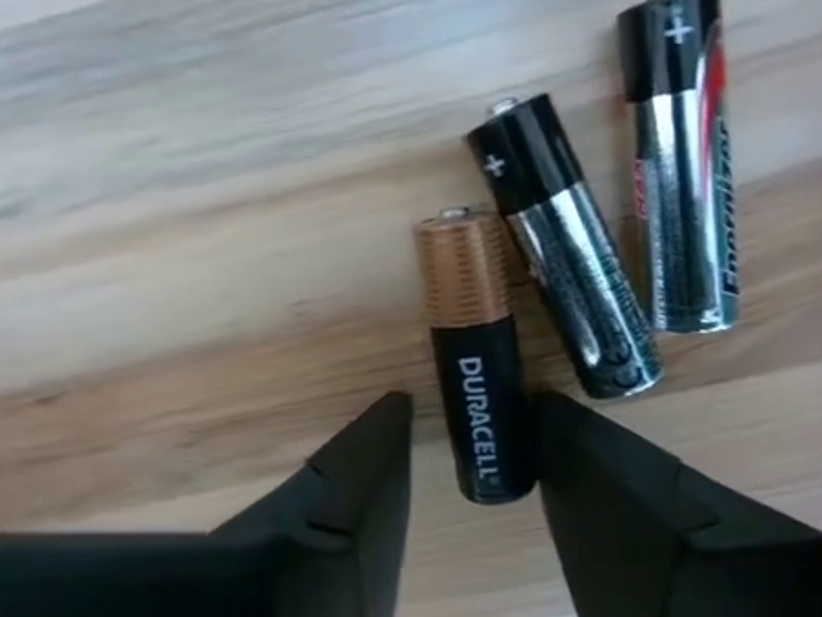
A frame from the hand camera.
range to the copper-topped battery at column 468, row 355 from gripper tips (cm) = 2
